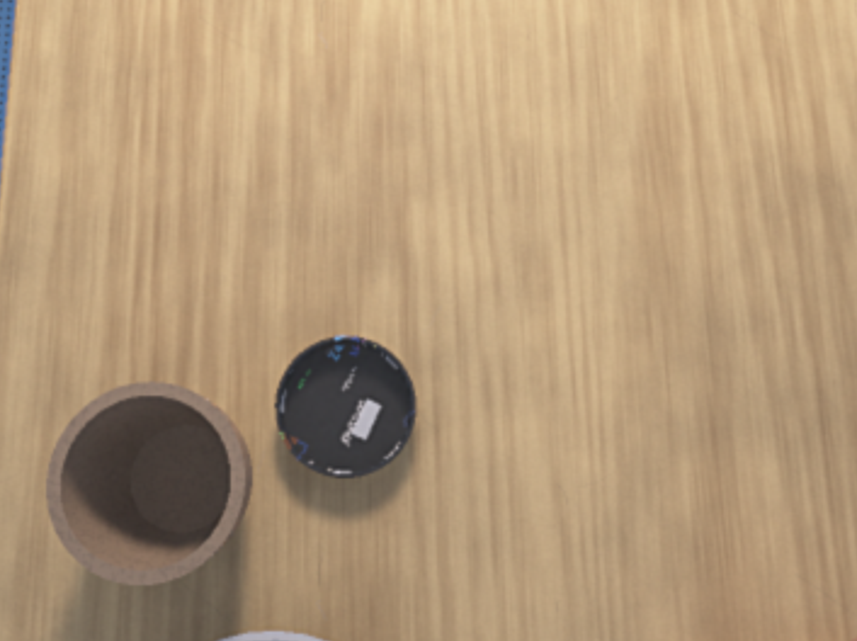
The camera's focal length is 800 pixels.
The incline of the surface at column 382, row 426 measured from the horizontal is 0 deg.
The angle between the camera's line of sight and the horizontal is 79 deg.
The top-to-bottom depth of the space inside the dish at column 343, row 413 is 0.010 metres.
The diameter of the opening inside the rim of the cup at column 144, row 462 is 0.056 metres.
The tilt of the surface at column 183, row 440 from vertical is 89 deg.
